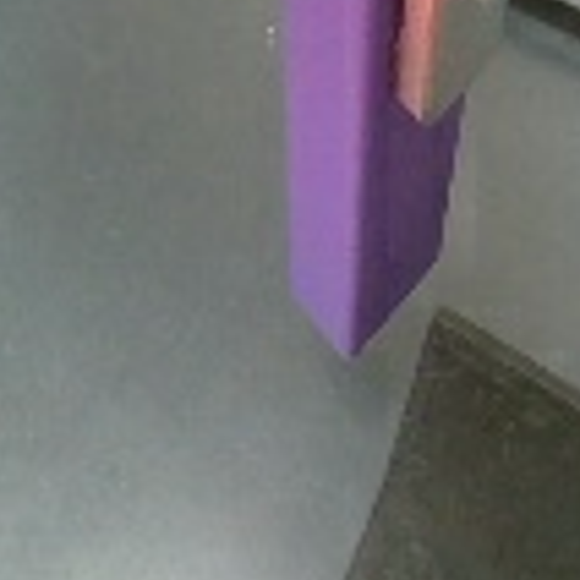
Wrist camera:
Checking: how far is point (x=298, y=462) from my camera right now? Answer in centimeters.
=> The camera is 23.8 cm from point (x=298, y=462).
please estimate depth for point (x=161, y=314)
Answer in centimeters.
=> 25.8 cm, roughly.
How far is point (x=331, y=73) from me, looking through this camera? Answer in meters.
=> Roughly 0.155 m.
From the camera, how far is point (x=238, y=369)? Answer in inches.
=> About 9.8 in.
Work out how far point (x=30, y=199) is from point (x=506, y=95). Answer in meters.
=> ~0.159 m
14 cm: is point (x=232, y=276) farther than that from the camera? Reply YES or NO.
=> YES
